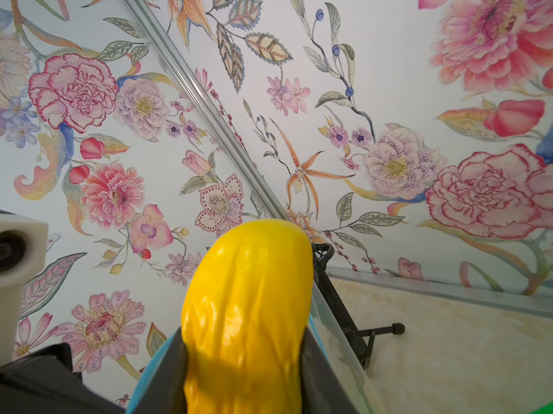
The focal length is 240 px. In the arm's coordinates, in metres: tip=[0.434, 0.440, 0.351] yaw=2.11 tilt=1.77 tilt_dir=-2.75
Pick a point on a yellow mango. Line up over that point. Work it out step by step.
Yellow mango: at (248, 299)
Going straight down, the gripper lands at: (255, 344)
Error right in the picture ~ 0.014 m (measured in the arm's xy plane; from this camera angle, the point appears left of the landing spot)
Error up in the picture ~ -0.015 m (measured in the arm's xy plane; from this camera angle, the point appears above the landing spot)
Picture right, in the arm's axes = (cos(yaw), sin(yaw)) = (cos(2.11), sin(2.11)) = (-0.513, 0.858)
Picture up, in the arm's axes = (-sin(yaw), cos(yaw)) = (-0.858, -0.513)
Move = error right * picture right + error up * picture up = 0.014 * (-0.513, 0.858) + (-0.015) * (-0.858, -0.513) = (0.006, 0.020) m
Target = tip + move = (0.434, 0.440) + (0.006, 0.020) = (0.440, 0.460) m
Length of the move = sqrt(0.006**2 + 0.020**2) = 0.021 m
Lined up already (within 0.02 m)? 0.021 >= 0.02, so no
